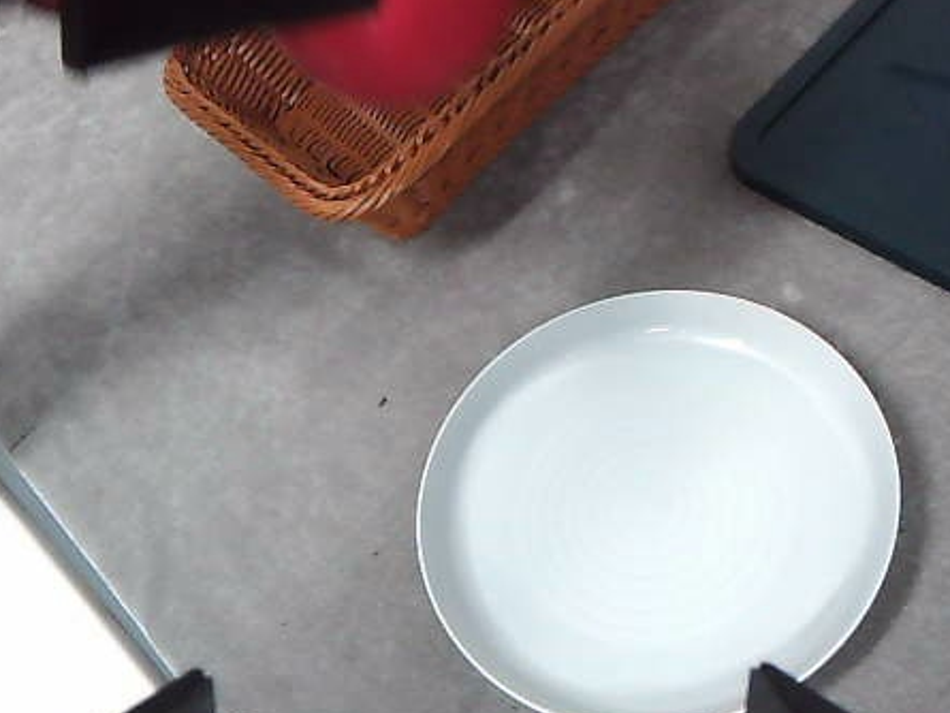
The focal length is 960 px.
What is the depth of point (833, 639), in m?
0.334
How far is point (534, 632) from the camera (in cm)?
37.9
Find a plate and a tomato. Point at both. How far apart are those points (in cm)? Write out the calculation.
Plate: pixel (660, 509), depth: about 38.4 cm
Tomato: pixel (423, 22), depth: about 28.5 cm
Difference in the image plane: about 17.3 cm
Depth difference = 38.4 - 28.5 = 9.9 cm
Straight-line distance = sqrt(difference in the image plane^2 + depth difference^2) = sqrt(17.3^2 + 9.9^2) = 19.9 cm
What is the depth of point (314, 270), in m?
0.509
